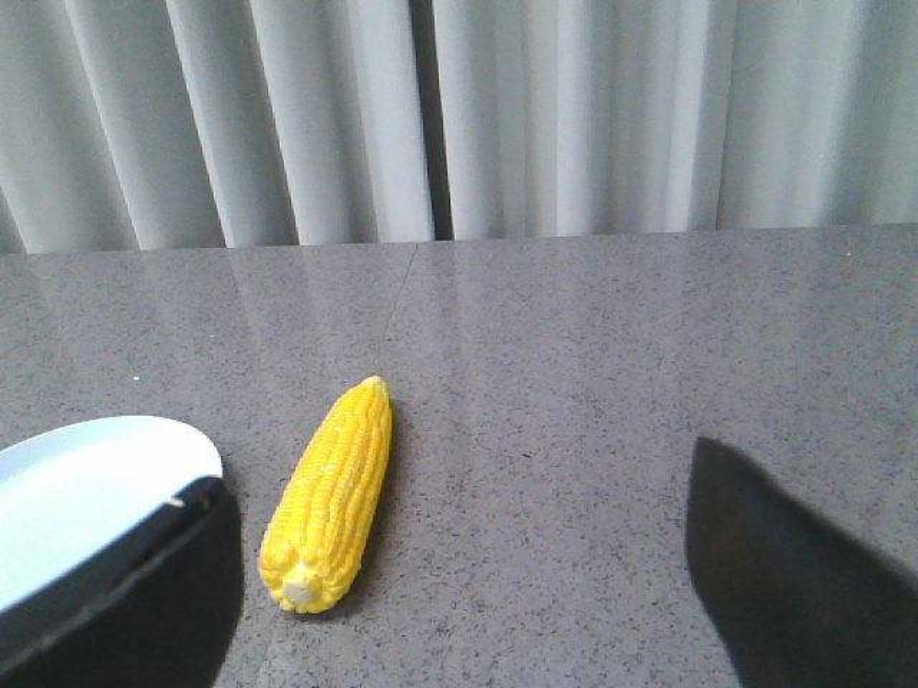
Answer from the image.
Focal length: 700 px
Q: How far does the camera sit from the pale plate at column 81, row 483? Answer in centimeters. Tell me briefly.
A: I'd say 45.8 centimeters.
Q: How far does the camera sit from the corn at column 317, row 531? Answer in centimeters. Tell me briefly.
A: I'd say 34.5 centimeters.
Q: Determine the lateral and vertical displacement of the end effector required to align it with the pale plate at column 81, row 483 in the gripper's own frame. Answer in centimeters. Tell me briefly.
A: Move 24.5 centimeters left and 18.4 centimeters down.
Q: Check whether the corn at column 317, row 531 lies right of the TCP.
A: no
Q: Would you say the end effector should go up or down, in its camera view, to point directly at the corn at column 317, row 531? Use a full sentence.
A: Head down to aim at the corn at column 317, row 531.
